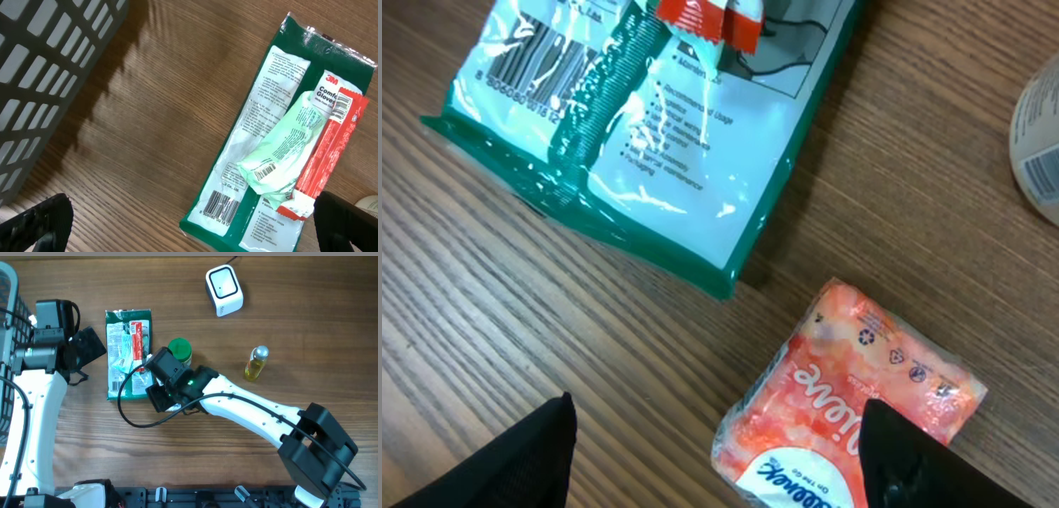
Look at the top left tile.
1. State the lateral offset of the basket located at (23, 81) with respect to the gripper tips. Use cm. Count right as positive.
-13.2
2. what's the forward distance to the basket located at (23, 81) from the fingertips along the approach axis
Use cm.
10.4
